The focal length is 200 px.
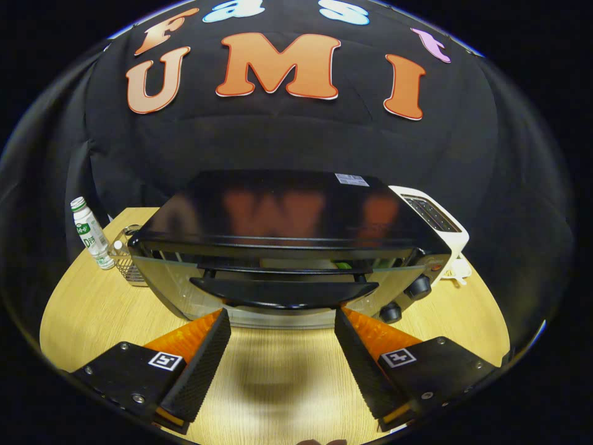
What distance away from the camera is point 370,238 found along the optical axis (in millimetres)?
168

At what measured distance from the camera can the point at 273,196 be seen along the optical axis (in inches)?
8.64

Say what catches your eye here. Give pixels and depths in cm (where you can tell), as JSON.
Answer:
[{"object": "green label", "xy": [91, 233]}, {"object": "black toaster oven", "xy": [286, 213], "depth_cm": 18.9}, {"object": "wire mesh basket", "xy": [128, 262]}, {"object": "wooden table", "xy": [88, 309]}, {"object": "curved black door handle", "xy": [283, 292]}, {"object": "white appliance", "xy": [434, 216], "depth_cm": 31.5}]

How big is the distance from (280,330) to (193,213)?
0.706 ft

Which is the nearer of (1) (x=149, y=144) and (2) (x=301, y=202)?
(2) (x=301, y=202)

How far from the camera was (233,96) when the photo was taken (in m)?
0.456

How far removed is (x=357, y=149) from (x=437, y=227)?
15.41 inches

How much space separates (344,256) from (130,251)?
194mm

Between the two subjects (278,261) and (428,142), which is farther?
(428,142)

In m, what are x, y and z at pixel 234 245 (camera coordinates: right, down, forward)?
(-0.047, 0.019, 0.147)

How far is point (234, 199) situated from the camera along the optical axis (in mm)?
206

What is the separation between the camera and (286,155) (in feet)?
1.902

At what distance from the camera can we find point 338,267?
0.162m

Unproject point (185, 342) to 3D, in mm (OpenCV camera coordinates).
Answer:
(-60, 76, 81)

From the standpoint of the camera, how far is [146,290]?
270 millimetres

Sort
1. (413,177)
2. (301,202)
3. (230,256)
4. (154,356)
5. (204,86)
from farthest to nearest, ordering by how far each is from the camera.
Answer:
(413,177) → (204,86) → (301,202) → (230,256) → (154,356)

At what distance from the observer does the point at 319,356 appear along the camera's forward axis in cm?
21.8

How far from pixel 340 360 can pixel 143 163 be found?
2.881ft
